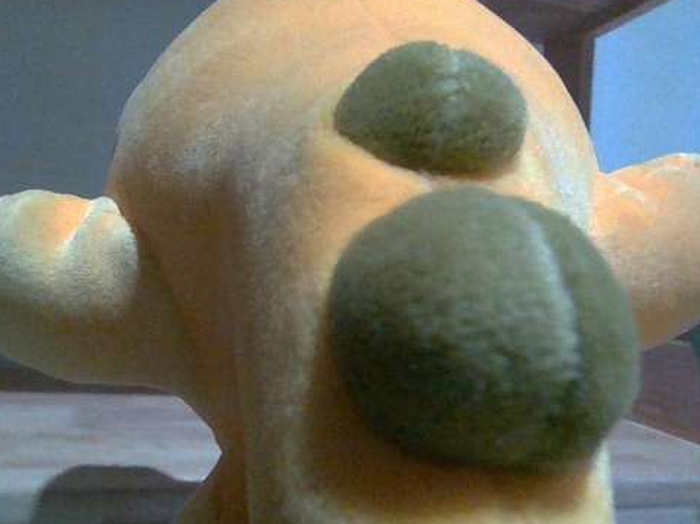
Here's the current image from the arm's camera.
The camera depth at the point at (305,155) is 0.065 metres.
The camera is separated from the point at (647,170) by 0.139 metres.
The direct distance between the plush animal at (403,306) and the point at (330,41) works out to 0.067 metres.
